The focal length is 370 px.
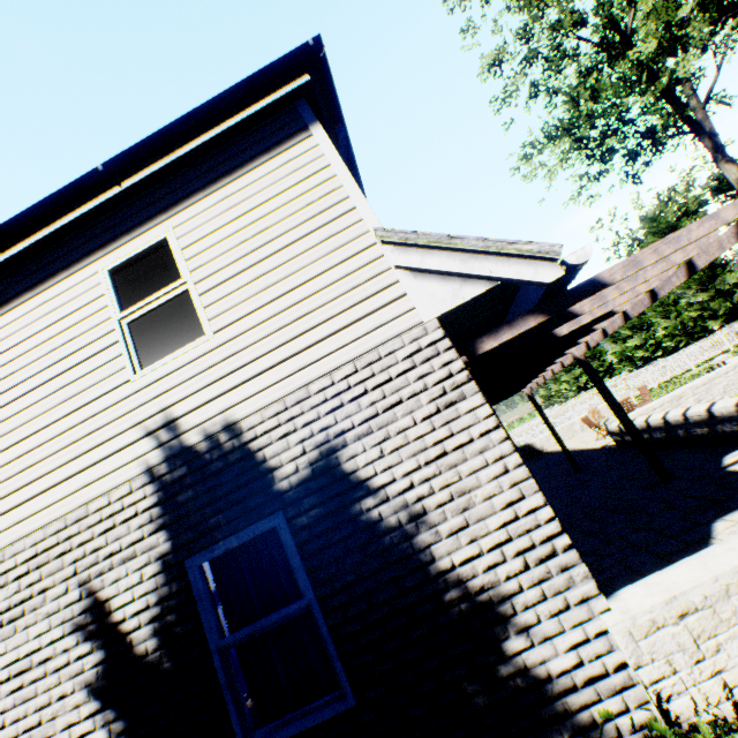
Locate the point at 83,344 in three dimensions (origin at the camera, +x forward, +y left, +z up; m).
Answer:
(4.21, 3.26, 0.28)

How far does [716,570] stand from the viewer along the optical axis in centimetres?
265

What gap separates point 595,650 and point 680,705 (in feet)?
1.80

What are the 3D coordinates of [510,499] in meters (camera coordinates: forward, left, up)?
(3.05, -1.17, -1.08)

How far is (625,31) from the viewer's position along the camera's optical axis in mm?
16344

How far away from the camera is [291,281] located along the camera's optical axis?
3906mm

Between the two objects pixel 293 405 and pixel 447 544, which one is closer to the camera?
pixel 447 544

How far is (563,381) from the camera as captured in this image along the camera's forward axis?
64.8m

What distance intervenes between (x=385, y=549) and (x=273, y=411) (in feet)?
5.32

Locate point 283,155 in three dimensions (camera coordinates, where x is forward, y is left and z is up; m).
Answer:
(4.32, 1.00, 2.50)

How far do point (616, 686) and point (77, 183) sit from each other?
6.91 m

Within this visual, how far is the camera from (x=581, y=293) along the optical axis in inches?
142

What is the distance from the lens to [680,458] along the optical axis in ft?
26.5

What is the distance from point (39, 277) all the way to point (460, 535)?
5.66 meters

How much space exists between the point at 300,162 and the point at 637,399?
1030 inches

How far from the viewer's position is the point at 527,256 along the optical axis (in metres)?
3.33

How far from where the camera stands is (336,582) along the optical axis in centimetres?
314

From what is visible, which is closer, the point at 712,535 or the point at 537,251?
the point at 537,251

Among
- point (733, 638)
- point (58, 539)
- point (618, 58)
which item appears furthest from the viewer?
point (618, 58)

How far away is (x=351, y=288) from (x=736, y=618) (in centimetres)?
393

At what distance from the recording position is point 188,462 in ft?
12.0

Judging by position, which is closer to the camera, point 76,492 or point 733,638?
point 733,638

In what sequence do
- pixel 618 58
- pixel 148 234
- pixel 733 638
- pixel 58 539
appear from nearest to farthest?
pixel 733 638 < pixel 58 539 < pixel 148 234 < pixel 618 58
